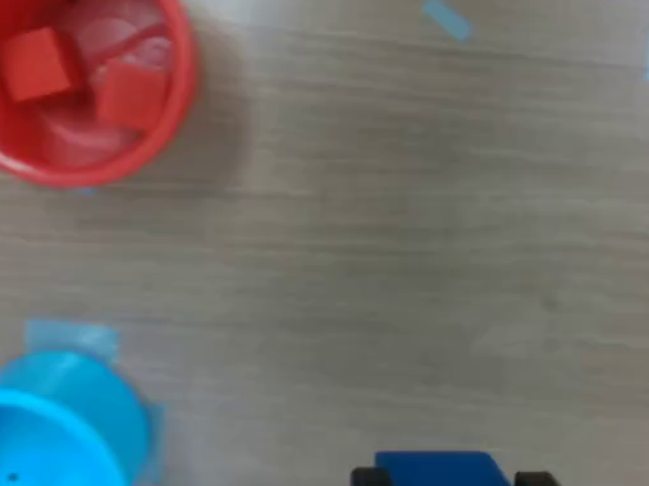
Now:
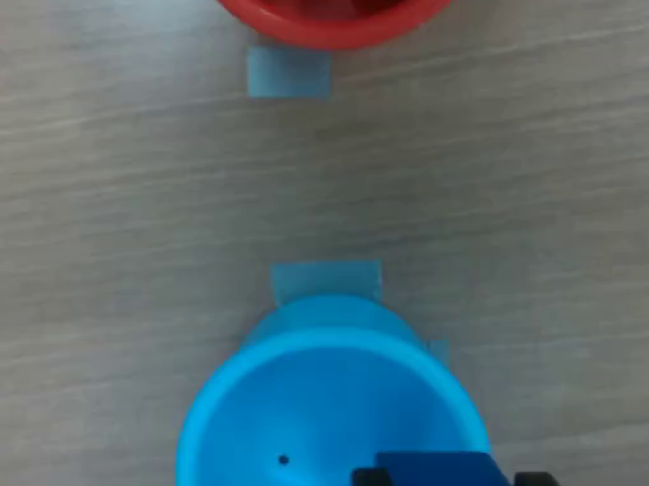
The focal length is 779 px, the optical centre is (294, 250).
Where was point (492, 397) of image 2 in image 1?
[191, 457]
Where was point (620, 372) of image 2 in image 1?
[293, 455]
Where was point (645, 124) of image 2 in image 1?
[338, 268]
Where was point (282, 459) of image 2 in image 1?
[11, 477]
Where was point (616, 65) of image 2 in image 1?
[321, 219]
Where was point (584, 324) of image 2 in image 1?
[271, 412]
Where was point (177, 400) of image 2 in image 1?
out of view
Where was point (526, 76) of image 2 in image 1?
[252, 212]
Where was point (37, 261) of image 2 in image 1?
out of view
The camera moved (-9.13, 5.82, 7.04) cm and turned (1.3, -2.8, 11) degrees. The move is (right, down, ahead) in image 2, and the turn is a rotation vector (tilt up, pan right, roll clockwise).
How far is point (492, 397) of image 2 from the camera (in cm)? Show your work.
In image 1: (191, 457)
Lens distortion: small
With the camera's turn undone = (191, 457) rotated by (-1.3, 2.8, -11) degrees = (272, 487)
Shift in x = 272 - 492 = -220 px
Pixels from centre = 272 - 294 = -22 px
Depth = (focal length * move right - pixels from centre * move ahead) / shift = (779 * (-9.13) - (-22) * 7.04) / (-220) = (-7112.27 - (-154.88)) / (-220) = -6957.39 / (-220) = 31.6 cm
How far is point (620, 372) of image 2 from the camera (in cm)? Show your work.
In image 1: (293, 455)
Lens distortion: small
With the camera's turn undone = (293, 455) rotated by (-1.3, 2.8, -11) degrees = (372, 467)
Shift in x = 372 - 620 = -248 px
Pixels from centre = 372 - 294 = 78 px
Depth = (focal length * move right - pixels from centre * move ahead) / shift = (779 * (-9.13) - 78 * 7.04) / (-248) = (-7112.27 - 549.12) / (-248) = -7661.39 / (-248) = 30.9 cm
